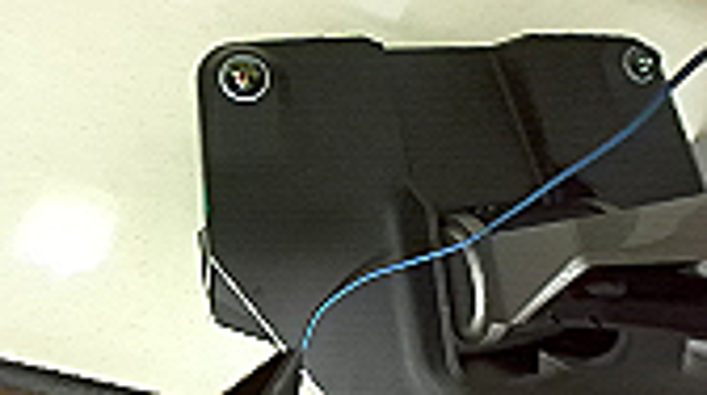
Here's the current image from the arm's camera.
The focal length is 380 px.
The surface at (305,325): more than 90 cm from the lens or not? No.
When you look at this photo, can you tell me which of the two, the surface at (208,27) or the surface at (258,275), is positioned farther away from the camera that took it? The surface at (208,27).
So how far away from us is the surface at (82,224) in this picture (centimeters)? 63.6 cm.
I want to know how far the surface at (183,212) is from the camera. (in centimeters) 66.6 cm.
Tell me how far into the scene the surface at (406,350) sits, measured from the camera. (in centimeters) 37.7 cm.
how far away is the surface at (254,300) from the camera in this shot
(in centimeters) 37.6 cm.
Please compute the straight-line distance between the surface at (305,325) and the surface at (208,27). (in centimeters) 59.9 cm.
